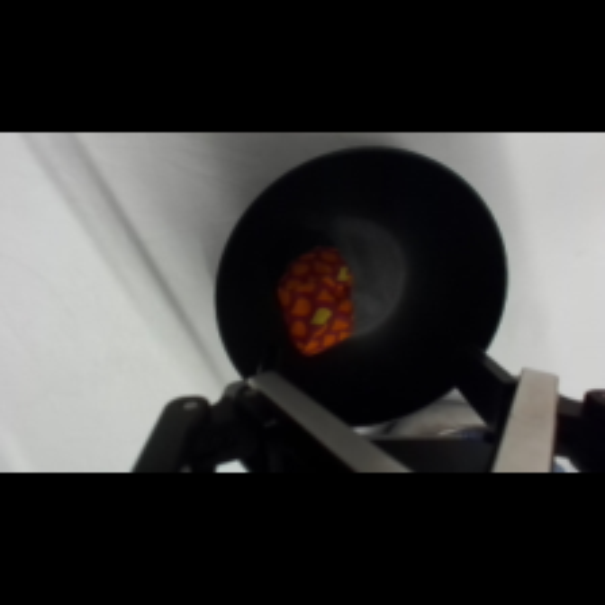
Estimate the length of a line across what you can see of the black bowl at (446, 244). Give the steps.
Real span: about 17.0 cm
Edges: (238, 223), (489, 336)
Span in the image = sqrt((489 - 238)^2 + (336 - 223)^2) = 275 px
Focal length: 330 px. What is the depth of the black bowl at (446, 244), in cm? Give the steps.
Distance = focal length * real span / span in the image = 330 * 17.0 / 275 = 20.4 cm
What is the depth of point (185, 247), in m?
0.239
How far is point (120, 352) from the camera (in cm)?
26.1
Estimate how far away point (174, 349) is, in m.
0.263
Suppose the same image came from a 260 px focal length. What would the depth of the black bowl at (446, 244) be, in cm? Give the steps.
Distance = focal length * real span / span in the image = 260 * 17.0 / 275 = 16.1 cm
